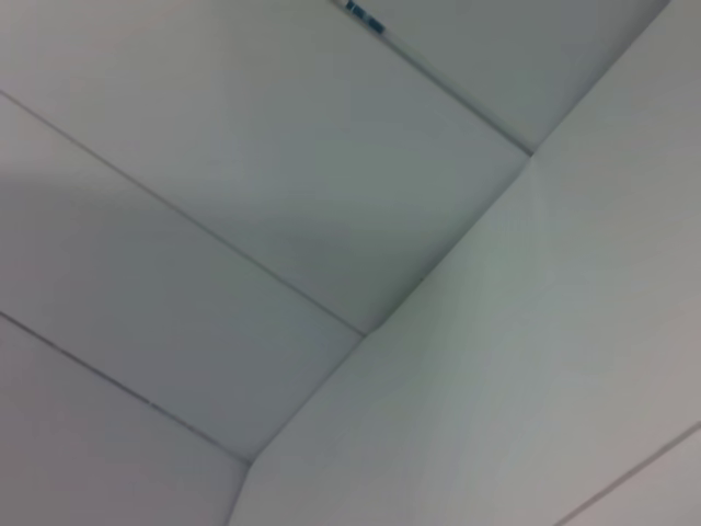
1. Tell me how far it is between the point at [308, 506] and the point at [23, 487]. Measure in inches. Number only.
17.0
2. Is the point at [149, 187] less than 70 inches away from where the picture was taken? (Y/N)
Y.
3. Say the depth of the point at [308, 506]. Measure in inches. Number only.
32.7
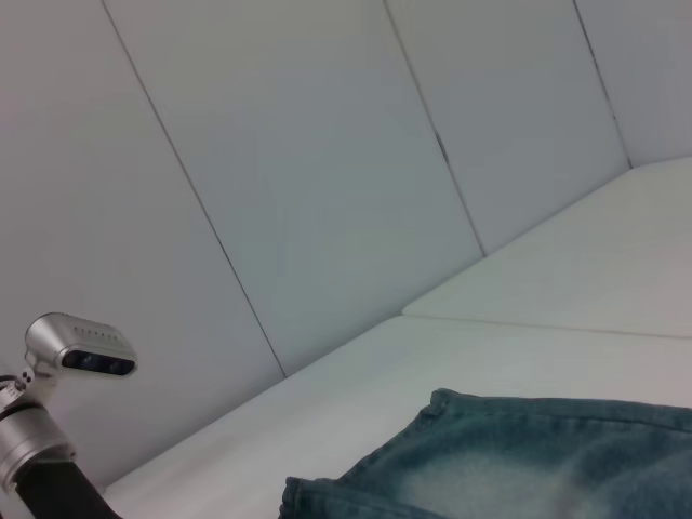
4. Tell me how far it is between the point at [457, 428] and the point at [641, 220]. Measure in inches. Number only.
19.8
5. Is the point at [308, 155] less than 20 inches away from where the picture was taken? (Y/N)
N.
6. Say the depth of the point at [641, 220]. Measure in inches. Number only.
35.5
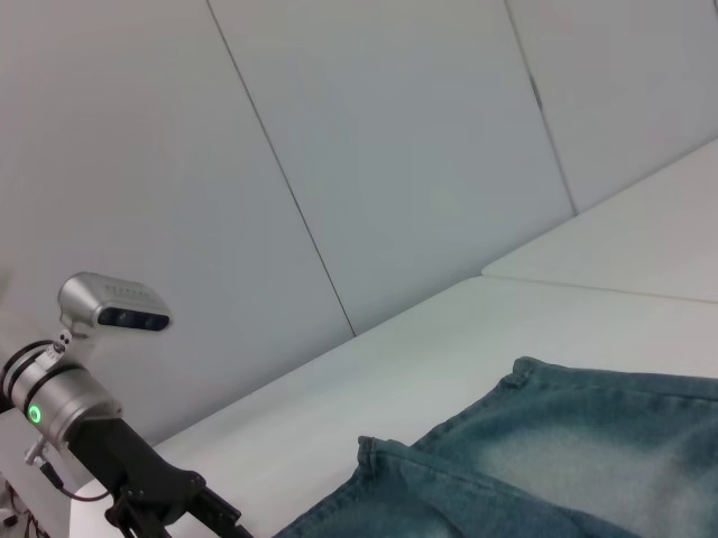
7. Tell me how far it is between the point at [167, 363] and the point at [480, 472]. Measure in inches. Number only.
19.4
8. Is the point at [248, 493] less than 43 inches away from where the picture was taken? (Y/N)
Y.
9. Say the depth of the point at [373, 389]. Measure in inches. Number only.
28.2
